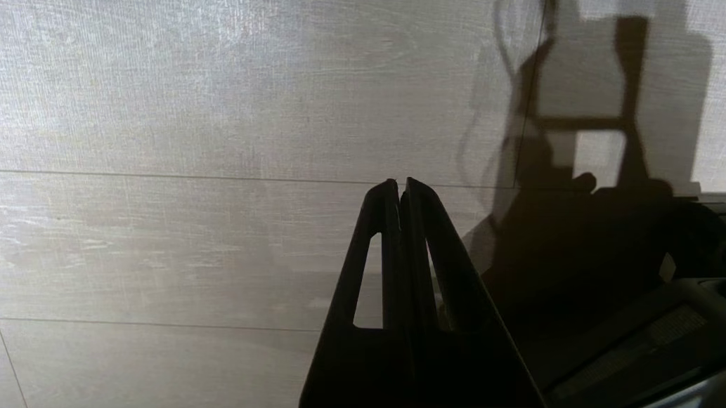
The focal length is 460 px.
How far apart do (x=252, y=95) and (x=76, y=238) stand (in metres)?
0.273

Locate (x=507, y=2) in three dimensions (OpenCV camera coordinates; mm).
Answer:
(131, -183, 419)

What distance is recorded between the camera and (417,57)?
440 millimetres

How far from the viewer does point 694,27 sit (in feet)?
1.393

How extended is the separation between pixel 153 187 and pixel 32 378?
36.0 centimetres

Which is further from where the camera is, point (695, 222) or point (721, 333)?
point (695, 222)

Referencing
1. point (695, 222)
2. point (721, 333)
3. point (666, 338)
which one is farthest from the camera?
point (695, 222)

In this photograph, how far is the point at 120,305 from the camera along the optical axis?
55.9 cm

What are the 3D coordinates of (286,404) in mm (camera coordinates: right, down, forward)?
(-105, 274, 619)

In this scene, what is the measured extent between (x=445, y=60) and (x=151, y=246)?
0.381m

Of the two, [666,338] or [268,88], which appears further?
[268,88]

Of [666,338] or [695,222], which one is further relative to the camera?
[695,222]

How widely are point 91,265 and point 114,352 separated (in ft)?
0.435

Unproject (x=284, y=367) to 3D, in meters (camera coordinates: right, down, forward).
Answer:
(-0.102, 0.213, 0.593)

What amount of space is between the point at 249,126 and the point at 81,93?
0.558 feet

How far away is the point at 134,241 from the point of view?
0.522 metres

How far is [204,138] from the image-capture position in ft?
1.551

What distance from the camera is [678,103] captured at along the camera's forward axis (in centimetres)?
45.2

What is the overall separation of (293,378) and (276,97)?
1.192 ft

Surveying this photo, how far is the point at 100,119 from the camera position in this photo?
46.7cm

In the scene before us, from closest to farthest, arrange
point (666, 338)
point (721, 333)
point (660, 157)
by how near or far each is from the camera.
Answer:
point (721, 333), point (666, 338), point (660, 157)

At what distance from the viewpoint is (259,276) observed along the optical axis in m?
0.537

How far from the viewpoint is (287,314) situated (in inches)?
21.96
